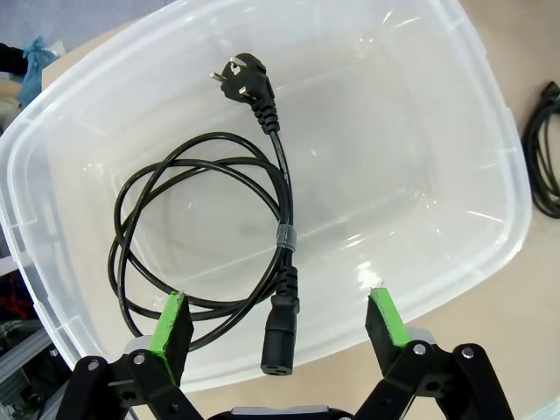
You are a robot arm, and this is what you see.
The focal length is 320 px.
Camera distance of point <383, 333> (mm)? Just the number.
113
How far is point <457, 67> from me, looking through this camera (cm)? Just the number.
15.7
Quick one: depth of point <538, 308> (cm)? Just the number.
27.5
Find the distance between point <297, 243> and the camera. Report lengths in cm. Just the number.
26.7
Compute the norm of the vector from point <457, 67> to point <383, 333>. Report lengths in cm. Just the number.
15.8
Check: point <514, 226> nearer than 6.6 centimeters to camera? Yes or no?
no
